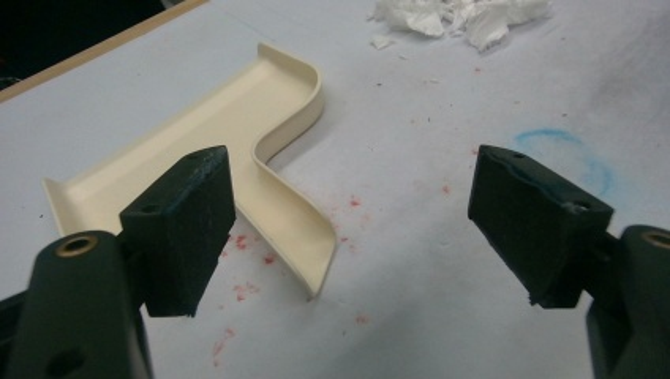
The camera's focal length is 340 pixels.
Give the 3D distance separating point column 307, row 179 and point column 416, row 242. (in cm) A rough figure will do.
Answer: 7 centimeters
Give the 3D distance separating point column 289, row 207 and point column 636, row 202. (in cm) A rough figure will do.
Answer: 16 centimeters
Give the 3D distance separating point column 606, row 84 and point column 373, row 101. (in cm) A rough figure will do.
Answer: 13 centimeters
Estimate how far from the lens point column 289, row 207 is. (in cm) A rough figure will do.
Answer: 18 centimeters
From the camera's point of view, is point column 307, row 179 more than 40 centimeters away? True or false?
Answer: false
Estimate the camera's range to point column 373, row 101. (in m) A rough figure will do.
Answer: 0.22 meters
